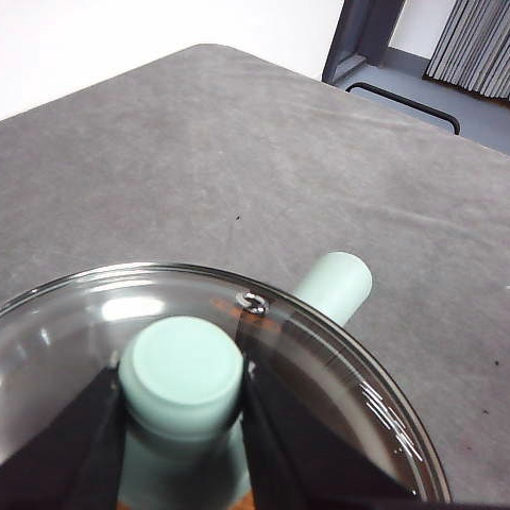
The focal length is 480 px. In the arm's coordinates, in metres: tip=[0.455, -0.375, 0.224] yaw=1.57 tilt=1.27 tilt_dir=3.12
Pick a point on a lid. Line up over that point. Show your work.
Lid: pixel (20, 363)
Going straight down, the gripper lands at: (187, 371)
Error right in the picture ~ -0.056 m
Error up in the picture ~ 0.031 m
Picture right, in the arm's axes = (cos(yaw), sin(yaw)) = (cos(1.57), sin(1.57)) = (0.001, 1.000)
Picture up, in the arm's axes = (-sin(yaw), cos(yaw)) = (-1.000, 0.001)
Move = error right * picture right + error up * picture up = -0.056 * (0.001, 1.000) + 0.031 * (-1.000, 0.001) = (-0.031, -0.056) m
Goal = tip + move = (0.455, -0.375) + (-0.031, -0.056) = (0.424, -0.431) m
Length of the move = sqrt((-0.031)**2 + (-0.056)**2) = 0.064 m
Lined up before the move (within 0.02 m)? 0.064 >= 0.02, so no
